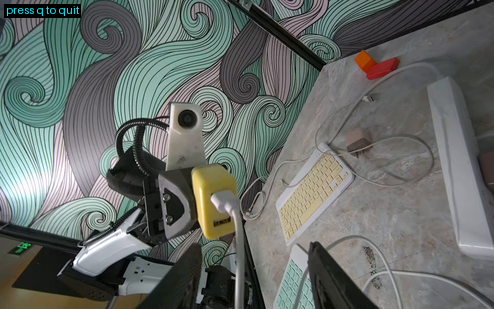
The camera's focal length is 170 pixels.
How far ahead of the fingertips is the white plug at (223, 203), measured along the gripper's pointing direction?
Along the tool axis, the white plug at (223, 203) sits beyond the tool tip by 2.6 cm.

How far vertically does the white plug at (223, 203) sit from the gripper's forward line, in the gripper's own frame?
The gripper's vertical error to the white plug at (223, 203), expressed in its own frame, is 0.9 cm up.

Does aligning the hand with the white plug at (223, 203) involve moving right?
No.

